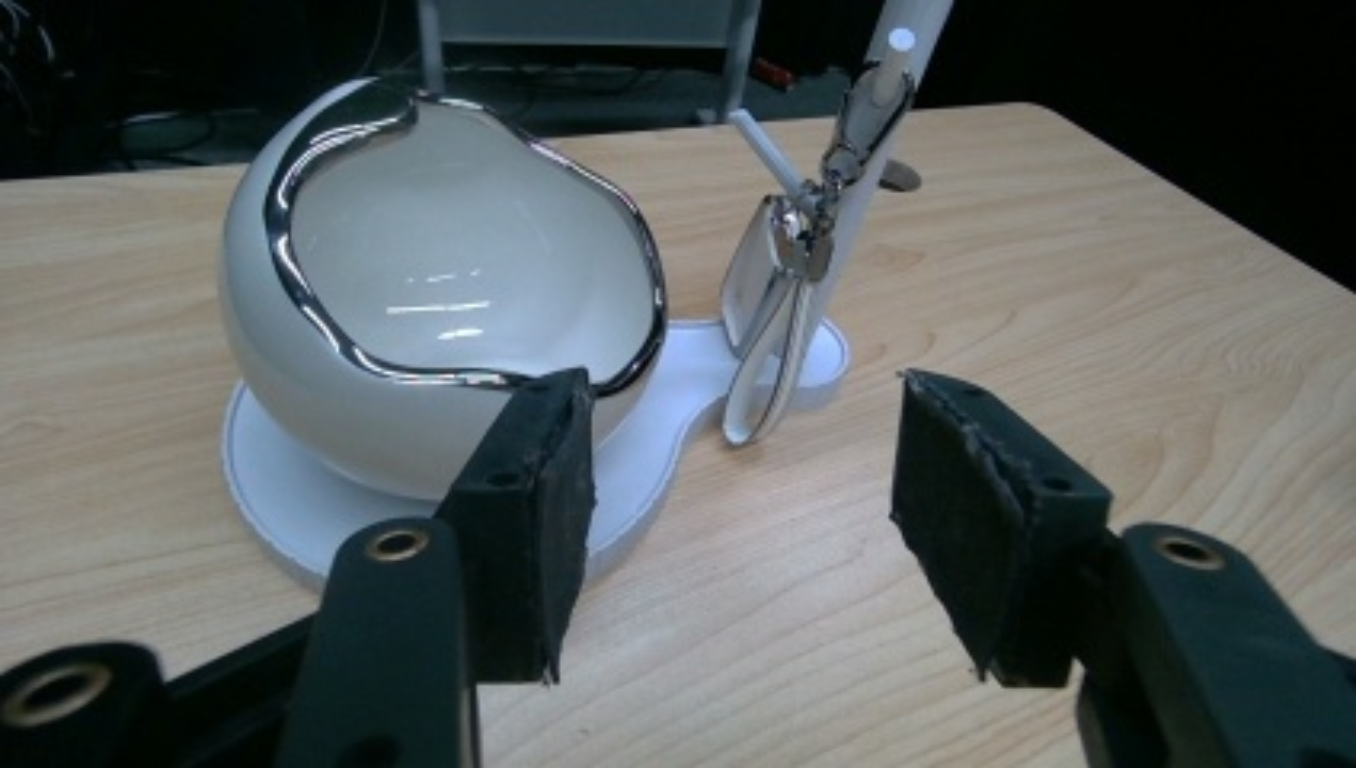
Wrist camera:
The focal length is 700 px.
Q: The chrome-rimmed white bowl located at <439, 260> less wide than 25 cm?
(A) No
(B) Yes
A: (B) Yes
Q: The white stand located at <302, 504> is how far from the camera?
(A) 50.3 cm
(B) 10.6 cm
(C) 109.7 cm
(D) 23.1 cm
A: (D) 23.1 cm
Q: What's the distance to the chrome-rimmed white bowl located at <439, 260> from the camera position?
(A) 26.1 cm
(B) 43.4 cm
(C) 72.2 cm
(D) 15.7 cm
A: (A) 26.1 cm
